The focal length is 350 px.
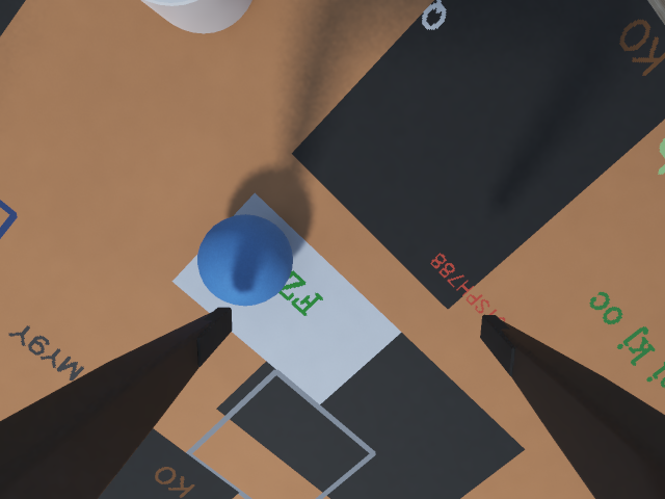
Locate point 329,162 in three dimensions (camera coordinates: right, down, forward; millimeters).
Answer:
(-1, -41, 166)

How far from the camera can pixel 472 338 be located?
183 millimetres

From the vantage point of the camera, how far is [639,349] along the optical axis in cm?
17.9

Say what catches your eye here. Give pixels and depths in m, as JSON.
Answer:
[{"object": "ball", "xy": [245, 260], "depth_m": 0.139}]

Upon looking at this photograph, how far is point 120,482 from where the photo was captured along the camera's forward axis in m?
0.216

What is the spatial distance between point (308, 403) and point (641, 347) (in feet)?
0.601

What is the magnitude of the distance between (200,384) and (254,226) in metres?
0.106

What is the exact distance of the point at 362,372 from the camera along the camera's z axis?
191 millimetres

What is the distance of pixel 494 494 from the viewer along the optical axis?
0.675 ft

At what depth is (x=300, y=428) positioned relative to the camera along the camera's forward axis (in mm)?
201

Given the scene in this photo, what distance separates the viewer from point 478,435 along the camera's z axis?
19.7 cm

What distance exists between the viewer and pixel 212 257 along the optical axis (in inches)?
5.53

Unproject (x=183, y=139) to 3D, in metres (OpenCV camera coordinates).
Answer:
(-0.068, -0.051, 0.167)

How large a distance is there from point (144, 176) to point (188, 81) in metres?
0.048

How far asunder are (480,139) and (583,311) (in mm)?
105
